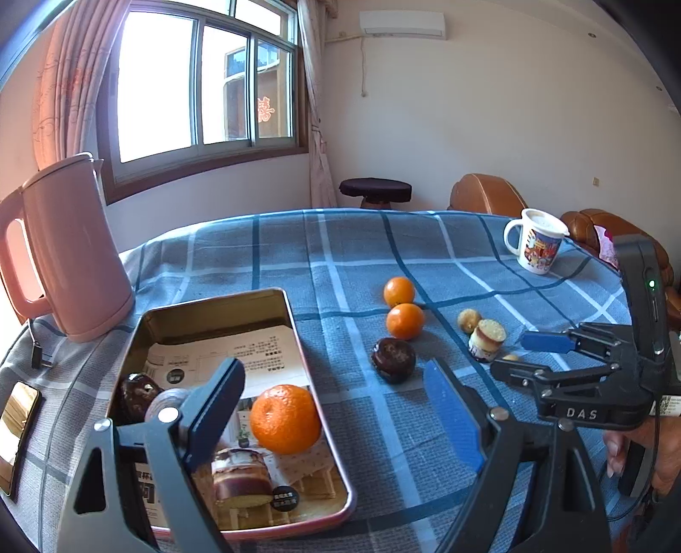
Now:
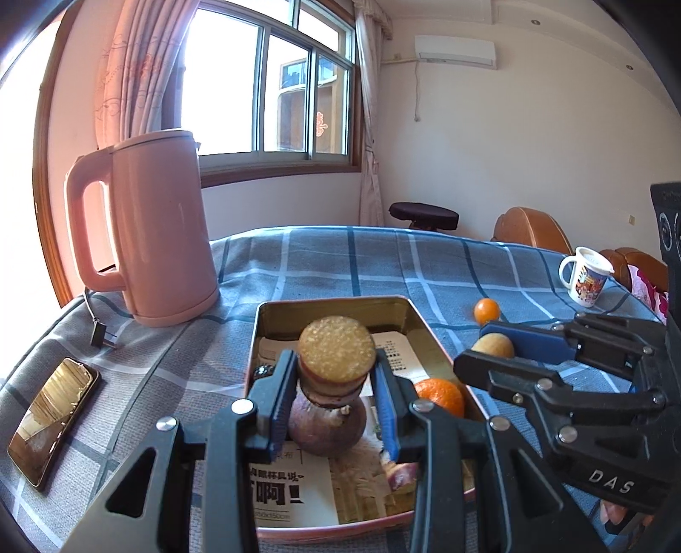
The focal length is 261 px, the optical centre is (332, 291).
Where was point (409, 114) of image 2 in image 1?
[356, 90]
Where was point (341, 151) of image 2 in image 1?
[287, 134]
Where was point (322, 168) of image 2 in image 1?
[267, 154]
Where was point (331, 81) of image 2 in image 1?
[275, 64]
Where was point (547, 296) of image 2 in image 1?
[488, 265]
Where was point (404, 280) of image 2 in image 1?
[309, 265]
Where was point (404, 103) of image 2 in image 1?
[350, 80]
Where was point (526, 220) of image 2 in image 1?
[480, 186]
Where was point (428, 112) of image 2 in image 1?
[376, 86]
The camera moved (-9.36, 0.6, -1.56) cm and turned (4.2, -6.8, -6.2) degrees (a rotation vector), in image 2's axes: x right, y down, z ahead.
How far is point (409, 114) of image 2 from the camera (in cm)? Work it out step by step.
Same point in image 1: (356, 90)
Lens distortion: too large to triangulate
Depth by eye ~ 204.0 cm
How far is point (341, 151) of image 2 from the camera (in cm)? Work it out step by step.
Same point in image 1: (287, 134)
Lens distortion: too large to triangulate
Depth by eye ~ 209.0 cm
